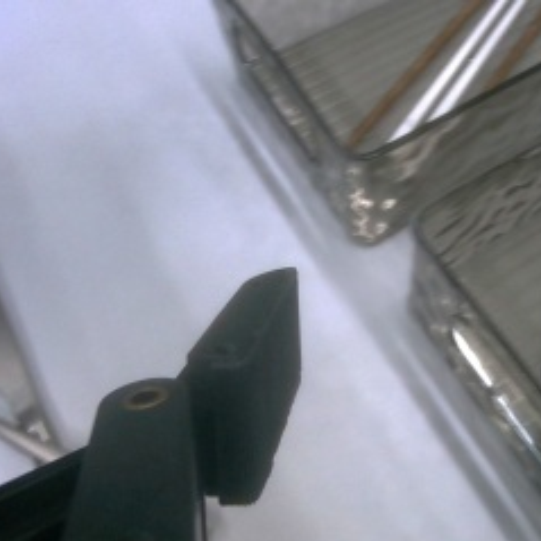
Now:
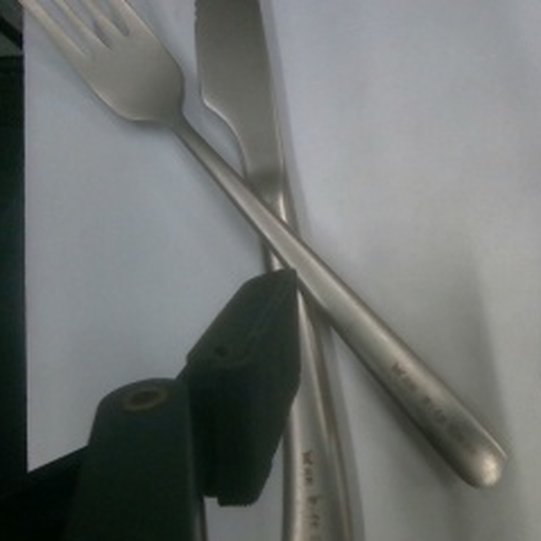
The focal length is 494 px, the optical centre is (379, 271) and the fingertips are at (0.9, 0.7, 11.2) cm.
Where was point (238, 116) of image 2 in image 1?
[4, 383]
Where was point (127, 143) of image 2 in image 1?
out of view
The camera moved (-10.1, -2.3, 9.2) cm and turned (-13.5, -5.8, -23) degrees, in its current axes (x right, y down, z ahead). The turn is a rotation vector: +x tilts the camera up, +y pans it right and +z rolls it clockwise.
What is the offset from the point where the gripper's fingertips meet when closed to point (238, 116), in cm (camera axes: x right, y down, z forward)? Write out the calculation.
In image 1: (4, 383)
Lens distortion: small
With the camera's turn undone = (4, 383) rotated by (13.5, 5.8, 23) degrees = (83, 129)
Disparity in x = 83 - 238 = -155 px
Pixels from centre = 83 - 379 = -296 px
Depth = (focal length * move right - pixels from centre * move ahead) / disparity = (494 * (-10.1) - (-296) * 9.2) / (-155) = (-4989.4 - (-2723.2)) / (-155) = -2266.2 / (-155) = 14.6 cm
Right of the camera = (x - centre x) * depth / focal length = (238 - 379) * 14.6 / 494 = -4.2 cm
Down from the camera = (y - centre y) * depth / focal length = (116 - 271) * 14.6 / 494 = -4.6 cm
Offset = (right, down, depth) - fingertips = (-4.2, -4.6, 14.6) - (0.9, 0.7, 11.2) = (-5.1, -5.3, 3.4) cm
Between the fingers? no
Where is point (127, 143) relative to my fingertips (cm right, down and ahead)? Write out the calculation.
In image 1: out of view, so can't triangulate
Depth ≈ 14.1 cm
Right of the camera = (x - centre x) * depth / focal length = (127 - 379) * 14.1 / 494 = -7.2 cm
Down from the camera = (y - centre y) * depth / focal length = (143 - 271) * 14.1 / 494 = -3.7 cm
Offset = (right, down, depth) - fingertips = (-7.2, -3.7, 14.1) - (0.9, 0.7, 11.2) = (-8.1, -4.4, 2.9) cm
Between the fingers? no
